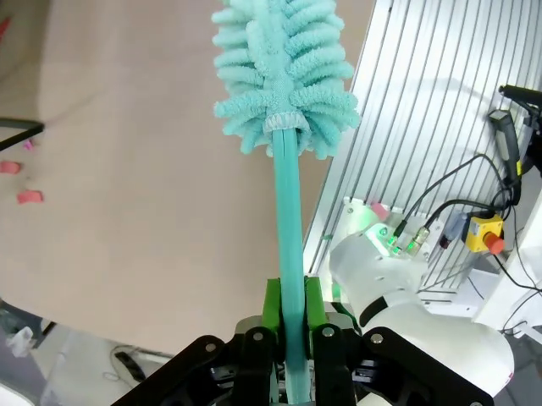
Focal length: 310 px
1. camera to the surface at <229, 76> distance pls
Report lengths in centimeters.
11.4 cm.
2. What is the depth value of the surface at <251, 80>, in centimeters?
11.2 cm.
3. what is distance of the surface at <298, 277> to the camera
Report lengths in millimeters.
120 mm.
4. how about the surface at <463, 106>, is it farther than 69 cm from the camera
No.
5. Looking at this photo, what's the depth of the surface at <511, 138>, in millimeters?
486 mm.
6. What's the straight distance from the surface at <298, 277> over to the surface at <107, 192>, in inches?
14.0 in.
